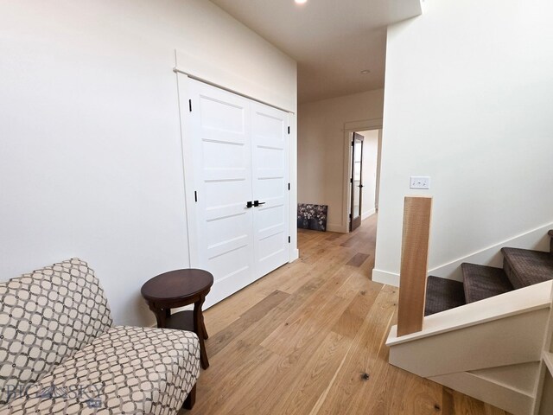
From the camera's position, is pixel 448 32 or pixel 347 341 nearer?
pixel 347 341

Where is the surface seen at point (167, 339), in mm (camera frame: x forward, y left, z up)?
(1194, 545, -657)

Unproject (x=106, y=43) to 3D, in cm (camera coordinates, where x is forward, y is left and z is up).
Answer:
(148, 105, 101)

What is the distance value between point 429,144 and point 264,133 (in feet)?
5.52

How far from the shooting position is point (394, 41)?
2.38 metres

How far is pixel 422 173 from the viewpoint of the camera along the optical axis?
238 centimetres

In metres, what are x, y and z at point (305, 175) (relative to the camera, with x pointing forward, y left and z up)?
(5.34, -0.65, 0.70)

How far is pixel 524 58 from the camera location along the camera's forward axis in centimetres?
193

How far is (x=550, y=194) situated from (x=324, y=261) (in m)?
2.31

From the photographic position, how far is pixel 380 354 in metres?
1.66

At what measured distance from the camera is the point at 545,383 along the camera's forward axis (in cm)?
112

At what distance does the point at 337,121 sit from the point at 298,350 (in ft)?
13.9

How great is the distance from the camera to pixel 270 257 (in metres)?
3.03

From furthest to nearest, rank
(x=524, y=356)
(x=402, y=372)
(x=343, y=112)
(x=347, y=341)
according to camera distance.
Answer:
(x=343, y=112), (x=347, y=341), (x=402, y=372), (x=524, y=356)

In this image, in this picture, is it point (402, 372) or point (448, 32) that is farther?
point (448, 32)

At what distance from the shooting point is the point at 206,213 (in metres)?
2.18

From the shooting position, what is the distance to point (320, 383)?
4.75ft

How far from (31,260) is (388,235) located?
2881mm

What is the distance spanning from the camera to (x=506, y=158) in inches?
80.8

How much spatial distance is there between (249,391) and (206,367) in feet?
1.12

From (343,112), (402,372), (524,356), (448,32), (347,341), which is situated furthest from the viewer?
(343,112)

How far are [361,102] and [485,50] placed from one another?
8.25 ft
